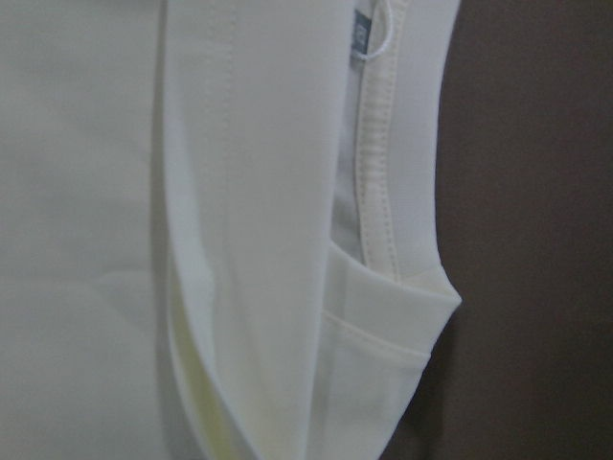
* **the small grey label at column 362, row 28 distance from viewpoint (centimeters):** 14
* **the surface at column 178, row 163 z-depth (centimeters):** 13
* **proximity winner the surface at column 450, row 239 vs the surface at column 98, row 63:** surface at column 98, row 63
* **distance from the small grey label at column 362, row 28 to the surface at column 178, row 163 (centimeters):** 7
